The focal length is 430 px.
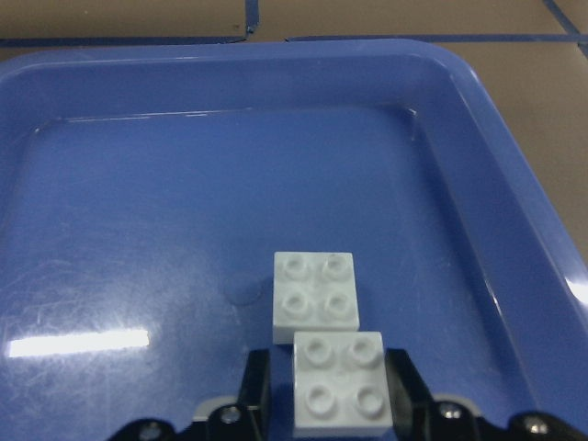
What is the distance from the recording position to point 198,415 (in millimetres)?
119

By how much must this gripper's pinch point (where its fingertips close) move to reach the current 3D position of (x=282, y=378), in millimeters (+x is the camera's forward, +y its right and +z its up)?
(3, -17, -2)

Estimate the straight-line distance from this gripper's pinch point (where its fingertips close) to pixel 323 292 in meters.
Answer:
0.031

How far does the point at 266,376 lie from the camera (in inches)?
5.34

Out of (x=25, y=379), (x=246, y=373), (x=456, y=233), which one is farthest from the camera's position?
(x=456, y=233)

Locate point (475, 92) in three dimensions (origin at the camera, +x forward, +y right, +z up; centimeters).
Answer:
(22.0, 9.3, 6.7)

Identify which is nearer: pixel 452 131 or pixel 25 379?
pixel 25 379

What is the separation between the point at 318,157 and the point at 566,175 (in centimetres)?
13.8

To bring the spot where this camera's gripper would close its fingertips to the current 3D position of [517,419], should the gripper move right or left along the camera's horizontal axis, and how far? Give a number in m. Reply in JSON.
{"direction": "right", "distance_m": 0.044}

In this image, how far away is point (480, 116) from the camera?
21.1 centimetres

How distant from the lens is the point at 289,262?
6.68 inches

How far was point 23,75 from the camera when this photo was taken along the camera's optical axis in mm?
211

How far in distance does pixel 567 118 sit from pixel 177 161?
0.235 meters

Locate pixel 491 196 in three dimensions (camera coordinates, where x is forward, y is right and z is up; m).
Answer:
(0.194, 0.089, 0.012)

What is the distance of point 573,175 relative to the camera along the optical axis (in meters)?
0.235

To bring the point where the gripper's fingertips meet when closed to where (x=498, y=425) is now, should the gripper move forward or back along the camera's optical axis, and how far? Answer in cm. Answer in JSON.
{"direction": "back", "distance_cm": 5.5}

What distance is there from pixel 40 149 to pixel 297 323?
6.49 inches

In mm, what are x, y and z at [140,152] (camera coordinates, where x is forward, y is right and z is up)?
(223, -81, 36)

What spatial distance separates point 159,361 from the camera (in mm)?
163

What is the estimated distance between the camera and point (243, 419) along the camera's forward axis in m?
0.109

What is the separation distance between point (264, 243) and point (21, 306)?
102 mm

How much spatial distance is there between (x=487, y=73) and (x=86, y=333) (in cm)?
28.1

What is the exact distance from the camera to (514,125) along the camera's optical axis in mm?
256

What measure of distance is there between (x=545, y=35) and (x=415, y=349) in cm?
27.7

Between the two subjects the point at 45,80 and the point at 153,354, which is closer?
the point at 153,354

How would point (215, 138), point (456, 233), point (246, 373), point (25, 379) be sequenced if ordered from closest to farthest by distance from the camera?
point (246, 373), point (25, 379), point (456, 233), point (215, 138)

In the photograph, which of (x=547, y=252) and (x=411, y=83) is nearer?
(x=547, y=252)
